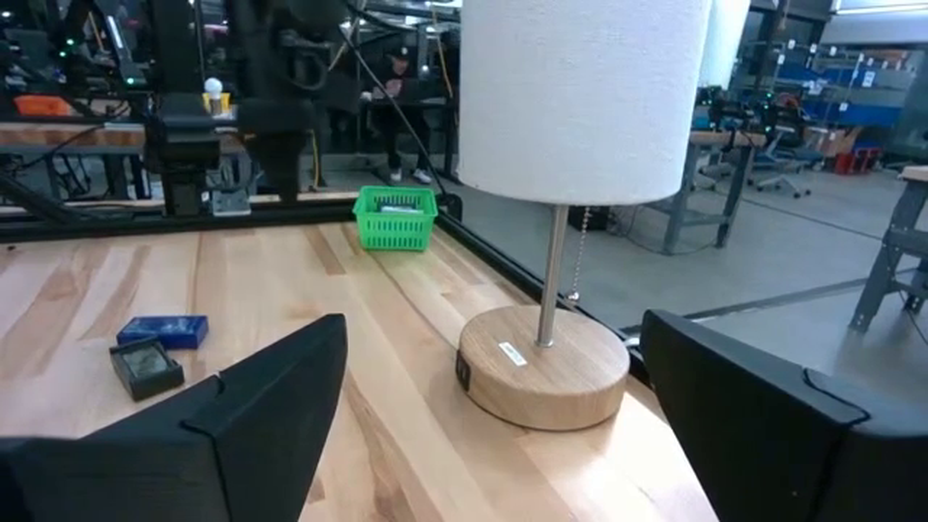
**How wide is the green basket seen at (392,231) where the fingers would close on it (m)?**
About 0.101 meters

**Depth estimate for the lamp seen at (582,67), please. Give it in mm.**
About 250 millimeters

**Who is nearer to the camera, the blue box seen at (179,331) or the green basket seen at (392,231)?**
The blue box

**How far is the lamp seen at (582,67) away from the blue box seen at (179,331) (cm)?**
About 37.6 centimeters

